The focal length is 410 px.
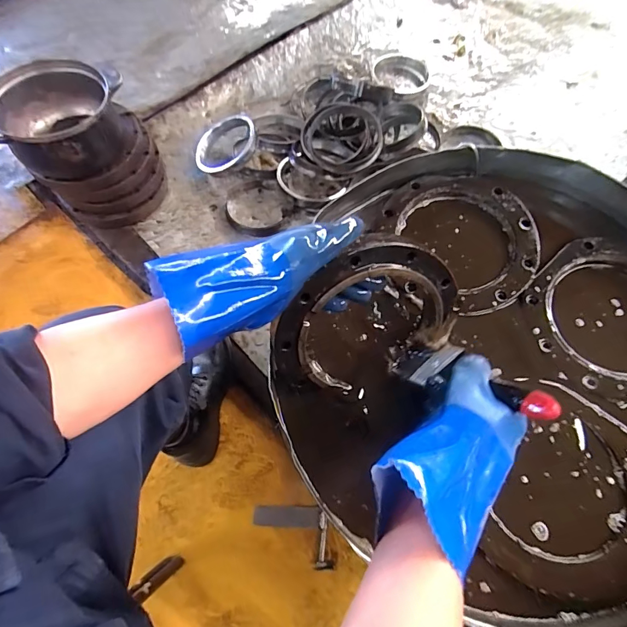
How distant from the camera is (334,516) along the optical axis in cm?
44.1

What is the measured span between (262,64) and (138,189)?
0.557m

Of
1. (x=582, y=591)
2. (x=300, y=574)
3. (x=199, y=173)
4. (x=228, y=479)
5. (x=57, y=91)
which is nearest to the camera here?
(x=582, y=591)

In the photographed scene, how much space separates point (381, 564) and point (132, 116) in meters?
1.033

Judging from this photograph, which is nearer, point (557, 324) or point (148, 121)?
point (557, 324)

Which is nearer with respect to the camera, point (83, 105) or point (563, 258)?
point (563, 258)

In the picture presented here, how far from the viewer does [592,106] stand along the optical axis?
1.135 metres

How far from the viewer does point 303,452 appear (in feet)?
1.537

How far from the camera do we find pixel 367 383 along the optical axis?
50.5cm

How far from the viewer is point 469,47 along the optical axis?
1243mm

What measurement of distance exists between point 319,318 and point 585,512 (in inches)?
14.48

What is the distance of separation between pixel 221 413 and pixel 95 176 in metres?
0.570

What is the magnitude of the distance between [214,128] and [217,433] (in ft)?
2.590

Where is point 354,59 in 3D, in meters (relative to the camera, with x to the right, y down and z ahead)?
(0.121, -0.752, 1.208)

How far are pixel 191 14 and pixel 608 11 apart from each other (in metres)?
1.331

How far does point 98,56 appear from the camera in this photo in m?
1.349

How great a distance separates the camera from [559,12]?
1282mm

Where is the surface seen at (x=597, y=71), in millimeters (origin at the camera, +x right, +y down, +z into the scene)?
(813, -692, 1170)

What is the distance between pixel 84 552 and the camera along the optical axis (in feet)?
1.260

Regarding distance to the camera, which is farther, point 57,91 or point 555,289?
point 57,91

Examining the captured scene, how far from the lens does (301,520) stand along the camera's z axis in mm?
751

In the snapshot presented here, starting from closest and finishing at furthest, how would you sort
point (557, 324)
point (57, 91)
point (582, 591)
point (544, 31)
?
point (582, 591)
point (557, 324)
point (57, 91)
point (544, 31)

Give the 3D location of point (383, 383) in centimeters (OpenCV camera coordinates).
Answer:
(8.7, 8.7, 50.3)
